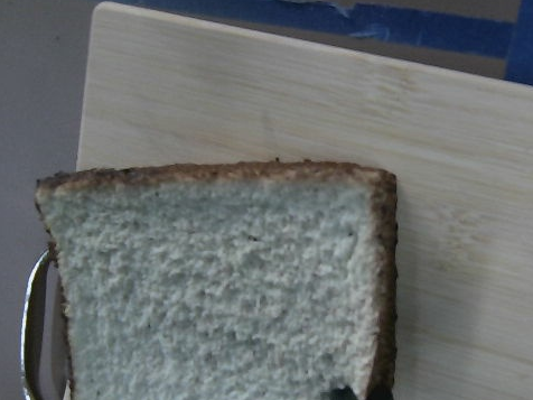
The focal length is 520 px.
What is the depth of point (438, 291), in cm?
15.0
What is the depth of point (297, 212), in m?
0.137
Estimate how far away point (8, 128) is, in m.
0.188
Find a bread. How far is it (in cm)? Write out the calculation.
Pixel: (228, 288)
Endpoints: (68, 339), (393, 321)
Size in the image = sqrt((393 - 68)**2 + (339 - 321)**2) = 325 px
Physical size ~ 10.0 cm
Distance = focal length * physical size / size in the image = 520 * 10.0 / 325 = 16.0 cm
